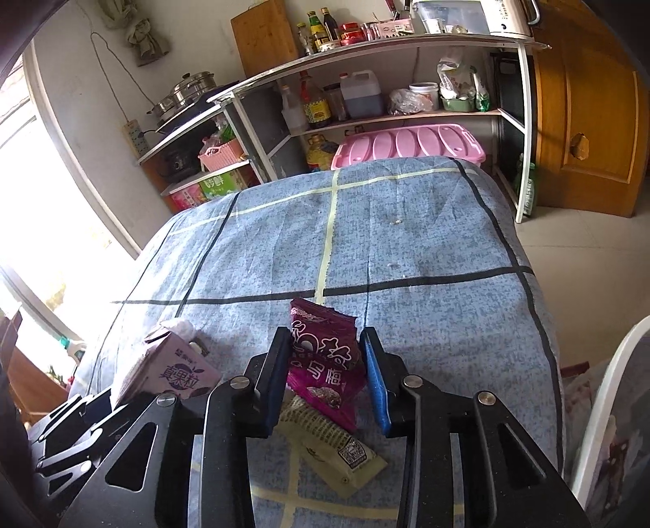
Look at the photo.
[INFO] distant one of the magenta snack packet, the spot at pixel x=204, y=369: The spot at pixel x=204, y=369
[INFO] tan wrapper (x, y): x=337, y=447
